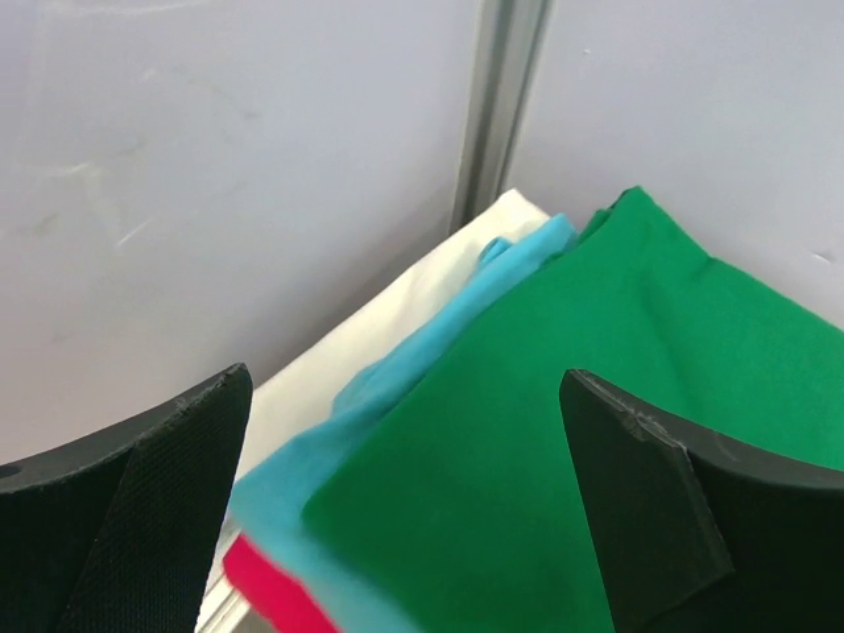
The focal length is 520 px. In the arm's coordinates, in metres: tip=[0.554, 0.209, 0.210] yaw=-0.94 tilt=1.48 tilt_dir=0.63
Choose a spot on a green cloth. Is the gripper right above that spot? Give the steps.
Green cloth: pixel (455, 508)
Going straight down, the gripper lands at: (407, 432)
Error right in the image ≈ 0.015 m
Error up in the image ≈ -0.025 m
Image right, in the arm's axes = (cos(yaw), sin(yaw)) = (cos(-0.94), sin(-0.94)) = (0.590, -0.808)
Image up, in the arm's axes = (-sin(yaw), cos(yaw)) = (0.808, 0.590)
Move = error right × image right + error up × image up = 0.015 × (0.590, -0.808) + (-0.025) × (0.808, 0.590) = (-0.011, -0.027) m
Target = tip + move = (0.554, 0.209) + (-0.011, -0.027) = (0.543, 0.182) m
Distance to move = √((-0.011)² + (-0.027)²) = 0.029 m
Lined up (within 0.02 m)? 0.029 ≥ 0.02, so no
